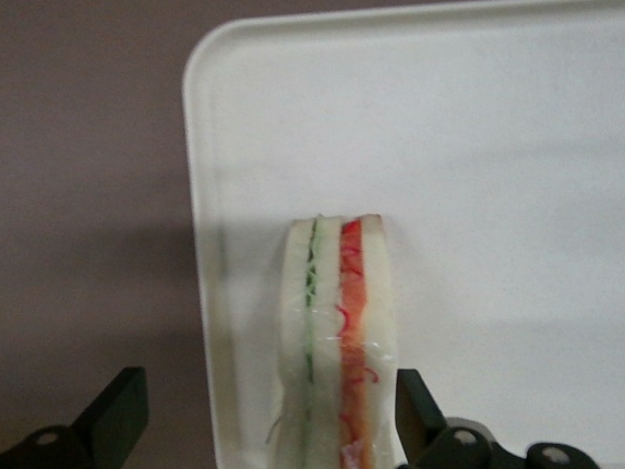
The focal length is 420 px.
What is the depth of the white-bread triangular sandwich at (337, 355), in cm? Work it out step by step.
Actual size ≈ 4.5 cm
Opposite edges: (279, 353), (395, 357)
Apparent size = √((395 - 279)² + (357 - 353)²) = 116 px
Depth = focal length × actual size / apparent size = 420 × 4.5 / 116 = 16.3 cm
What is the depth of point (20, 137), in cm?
23.7
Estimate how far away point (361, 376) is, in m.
0.16
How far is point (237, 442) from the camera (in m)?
0.25
